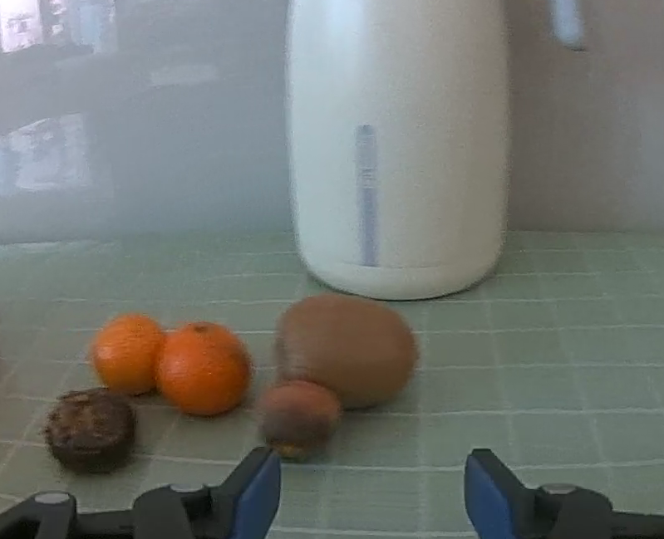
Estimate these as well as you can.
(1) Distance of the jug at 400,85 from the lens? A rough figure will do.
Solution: 31 cm
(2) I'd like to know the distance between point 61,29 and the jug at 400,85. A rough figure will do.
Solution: 31 cm
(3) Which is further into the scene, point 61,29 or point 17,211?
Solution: point 17,211
